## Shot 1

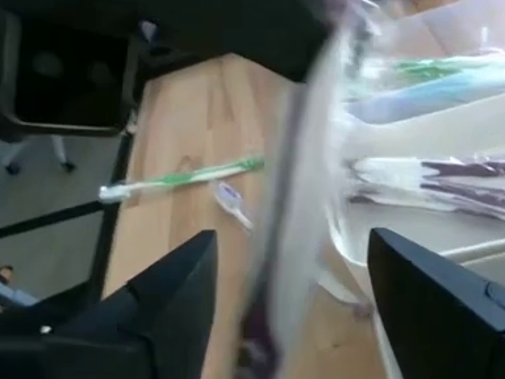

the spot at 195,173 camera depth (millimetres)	452
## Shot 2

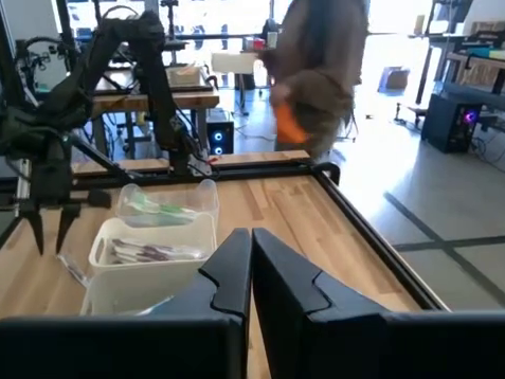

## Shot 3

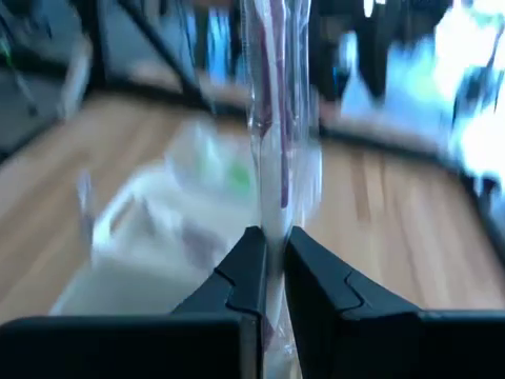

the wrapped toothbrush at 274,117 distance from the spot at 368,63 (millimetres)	214
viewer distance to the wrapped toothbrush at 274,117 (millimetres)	104
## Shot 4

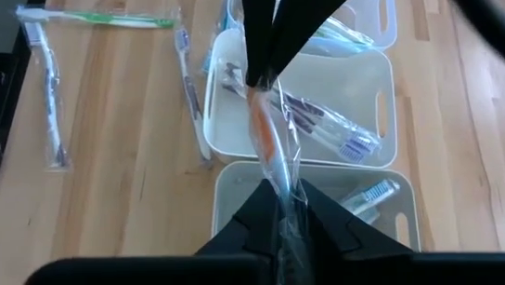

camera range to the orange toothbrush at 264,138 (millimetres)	119
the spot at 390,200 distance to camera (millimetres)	311
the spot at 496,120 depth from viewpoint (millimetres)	418
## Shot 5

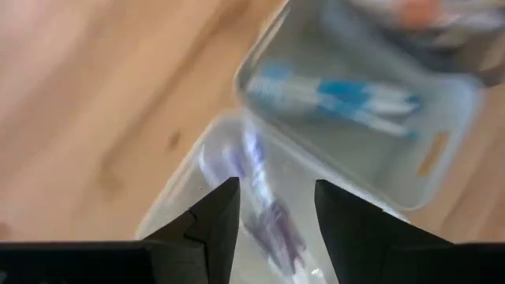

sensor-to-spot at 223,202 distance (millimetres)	81
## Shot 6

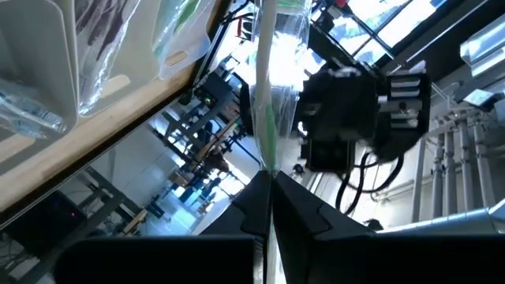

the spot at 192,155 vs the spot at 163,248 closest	spot at 163,248
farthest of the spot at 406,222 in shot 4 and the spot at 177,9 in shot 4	spot at 177,9 in shot 4
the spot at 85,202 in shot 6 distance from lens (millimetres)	2840
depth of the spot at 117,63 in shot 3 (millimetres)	676
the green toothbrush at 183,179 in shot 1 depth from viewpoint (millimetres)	454
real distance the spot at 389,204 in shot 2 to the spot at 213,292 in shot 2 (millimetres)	2680
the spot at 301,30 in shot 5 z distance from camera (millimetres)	283
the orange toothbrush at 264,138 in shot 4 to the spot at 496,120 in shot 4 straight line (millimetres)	458
